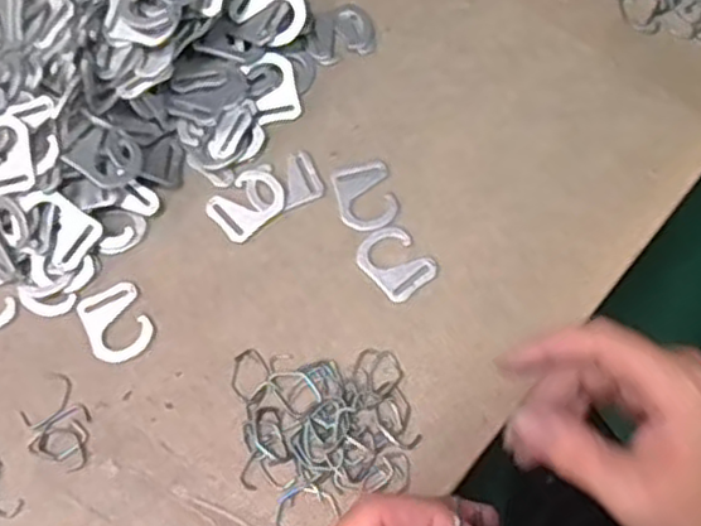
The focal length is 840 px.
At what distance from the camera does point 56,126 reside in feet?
1.574

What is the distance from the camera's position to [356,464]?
17.59 inches

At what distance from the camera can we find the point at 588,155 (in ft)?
1.702

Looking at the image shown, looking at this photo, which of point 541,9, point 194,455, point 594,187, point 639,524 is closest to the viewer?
point 639,524

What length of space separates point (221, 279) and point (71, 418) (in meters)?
0.112

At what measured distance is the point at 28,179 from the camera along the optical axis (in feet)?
1.576

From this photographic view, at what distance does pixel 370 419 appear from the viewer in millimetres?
457

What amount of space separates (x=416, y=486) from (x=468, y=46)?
28.5 centimetres

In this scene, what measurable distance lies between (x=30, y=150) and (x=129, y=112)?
5.9 cm

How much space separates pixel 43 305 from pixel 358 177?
0.650 feet

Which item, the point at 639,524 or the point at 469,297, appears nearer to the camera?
the point at 639,524

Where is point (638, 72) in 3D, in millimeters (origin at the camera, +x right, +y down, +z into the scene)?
(185, -122, 538)

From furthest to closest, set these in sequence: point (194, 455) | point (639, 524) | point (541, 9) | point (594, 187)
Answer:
point (541, 9), point (594, 187), point (194, 455), point (639, 524)

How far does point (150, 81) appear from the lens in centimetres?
48.0

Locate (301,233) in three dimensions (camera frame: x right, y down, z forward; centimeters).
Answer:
(-2.9, -1.7, 50.3)

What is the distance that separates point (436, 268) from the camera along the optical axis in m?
0.491

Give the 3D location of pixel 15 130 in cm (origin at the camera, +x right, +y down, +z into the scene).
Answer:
(-18.9, -7.5, 48.5)

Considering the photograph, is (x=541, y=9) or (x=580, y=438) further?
(x=541, y=9)

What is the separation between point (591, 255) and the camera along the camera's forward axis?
488 millimetres

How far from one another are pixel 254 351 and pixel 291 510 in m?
0.090

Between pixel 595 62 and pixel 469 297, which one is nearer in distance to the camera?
pixel 469 297

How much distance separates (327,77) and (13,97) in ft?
0.615

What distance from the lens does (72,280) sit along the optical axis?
1.604ft
